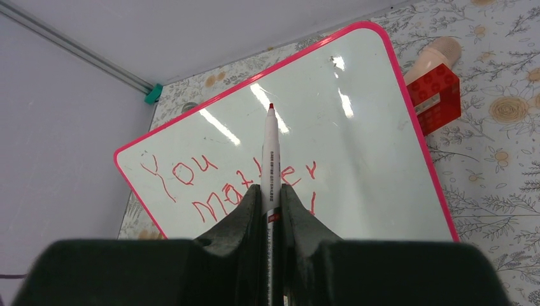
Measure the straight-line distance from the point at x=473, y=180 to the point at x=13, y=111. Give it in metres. 0.955
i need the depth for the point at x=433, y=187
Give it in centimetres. 28.3
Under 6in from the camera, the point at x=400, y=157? No.
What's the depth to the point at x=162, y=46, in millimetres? 738
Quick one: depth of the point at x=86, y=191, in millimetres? 787
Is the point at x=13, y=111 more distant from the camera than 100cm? No.
